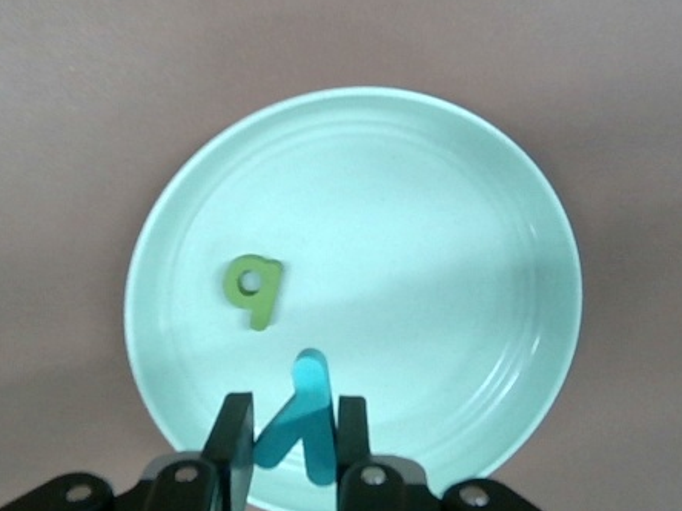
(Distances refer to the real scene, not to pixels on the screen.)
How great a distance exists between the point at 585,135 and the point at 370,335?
137 millimetres

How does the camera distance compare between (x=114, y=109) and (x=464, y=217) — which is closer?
(x=114, y=109)

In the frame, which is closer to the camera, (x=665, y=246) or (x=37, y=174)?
(x=37, y=174)

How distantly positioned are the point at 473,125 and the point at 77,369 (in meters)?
0.211

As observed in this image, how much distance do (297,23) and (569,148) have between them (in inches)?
5.38

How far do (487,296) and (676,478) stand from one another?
0.511ft

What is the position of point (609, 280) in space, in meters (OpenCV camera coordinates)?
(0.131, 0.012, 0.293)

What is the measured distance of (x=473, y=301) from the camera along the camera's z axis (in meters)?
0.284

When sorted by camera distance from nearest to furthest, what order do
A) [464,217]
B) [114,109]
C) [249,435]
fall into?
[249,435] → [114,109] → [464,217]

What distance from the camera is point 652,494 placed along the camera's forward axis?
328 mm

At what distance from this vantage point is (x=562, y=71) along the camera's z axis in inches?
10.39

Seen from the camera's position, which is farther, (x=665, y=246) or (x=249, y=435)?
(x=665, y=246)

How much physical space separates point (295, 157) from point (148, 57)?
0.075 meters

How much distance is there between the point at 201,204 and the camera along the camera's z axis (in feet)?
0.833

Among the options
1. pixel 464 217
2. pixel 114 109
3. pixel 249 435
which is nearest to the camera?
pixel 249 435

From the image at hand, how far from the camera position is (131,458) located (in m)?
0.294

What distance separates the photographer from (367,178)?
0.264m

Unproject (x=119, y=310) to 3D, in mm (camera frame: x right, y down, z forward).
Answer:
(-102, 25, 274)

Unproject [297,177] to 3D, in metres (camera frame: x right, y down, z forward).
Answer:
(-0.019, -0.035, 0.260)

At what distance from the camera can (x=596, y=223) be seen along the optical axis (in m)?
0.284

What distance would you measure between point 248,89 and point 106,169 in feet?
0.233

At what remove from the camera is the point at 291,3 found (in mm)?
246

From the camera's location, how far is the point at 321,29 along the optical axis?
0.250 m
